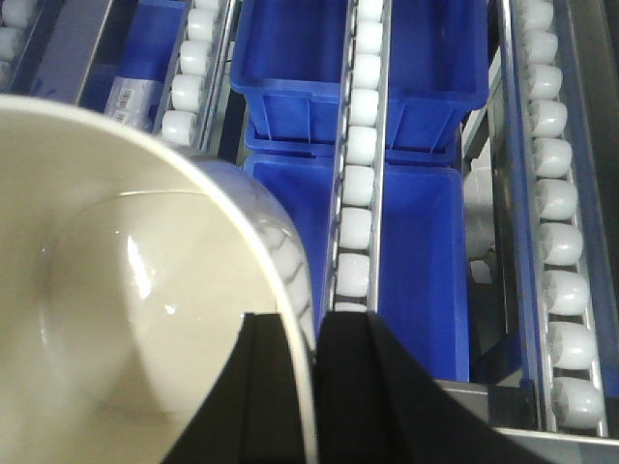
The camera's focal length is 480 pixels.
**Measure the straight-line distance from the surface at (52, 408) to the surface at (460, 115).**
About 62.5 cm.

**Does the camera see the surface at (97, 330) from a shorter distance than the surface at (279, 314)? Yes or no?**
No.

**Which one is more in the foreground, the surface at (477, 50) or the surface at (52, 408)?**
The surface at (52, 408).

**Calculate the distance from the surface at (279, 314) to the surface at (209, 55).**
About 36.2 cm.

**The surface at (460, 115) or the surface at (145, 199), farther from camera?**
The surface at (460, 115).

